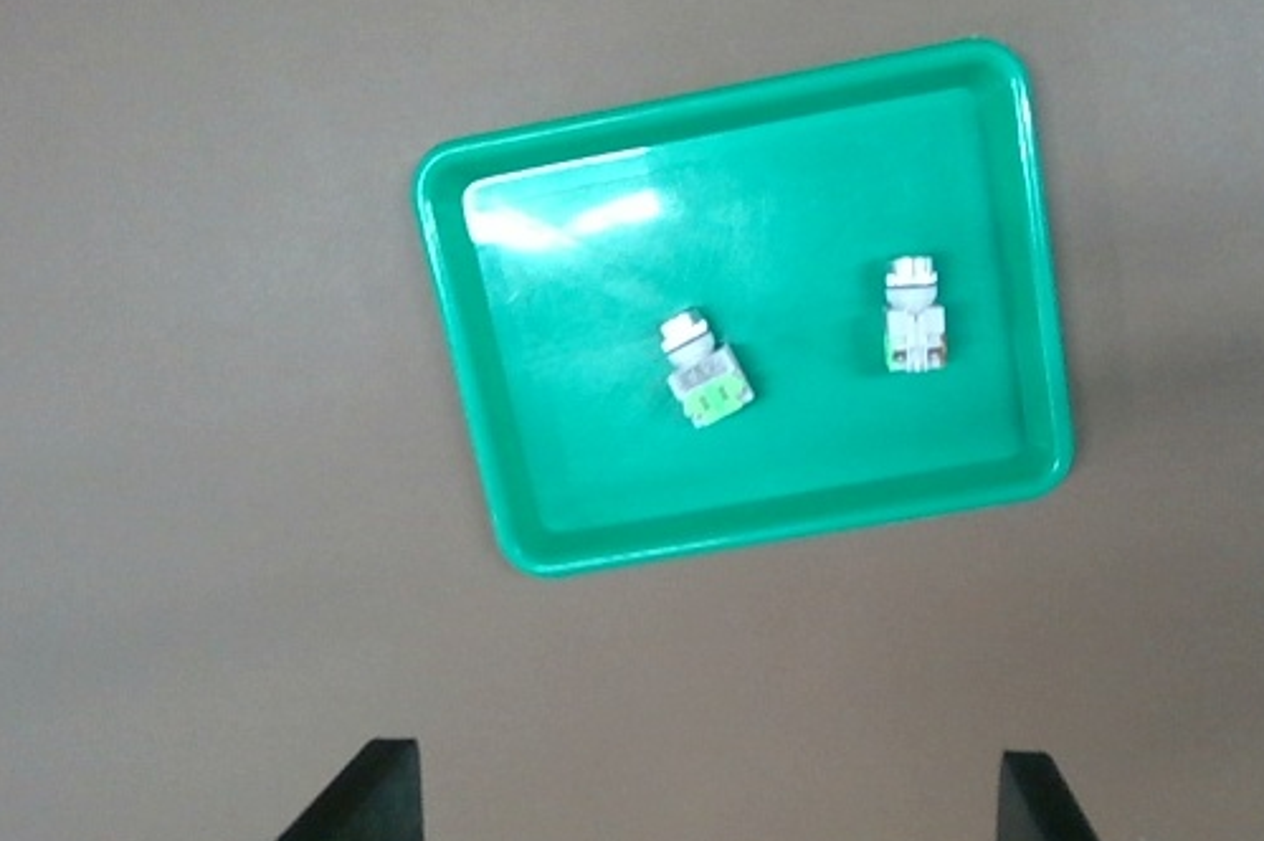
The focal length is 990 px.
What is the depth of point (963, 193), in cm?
55.0
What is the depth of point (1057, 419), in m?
0.553
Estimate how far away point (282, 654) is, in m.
0.618
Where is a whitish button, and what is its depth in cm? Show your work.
Location: (913, 315)
Edge pixels: (915, 257), (915, 371)
Span in pixels = 371 − 257 = 114 px
Physical span ≈ 6.1 cm
Depth = focal length × physical span / span in pixels = 990 × 6.1 / 114 = 53.0 cm
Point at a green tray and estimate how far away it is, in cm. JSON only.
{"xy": [588, 474], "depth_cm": 59.1}
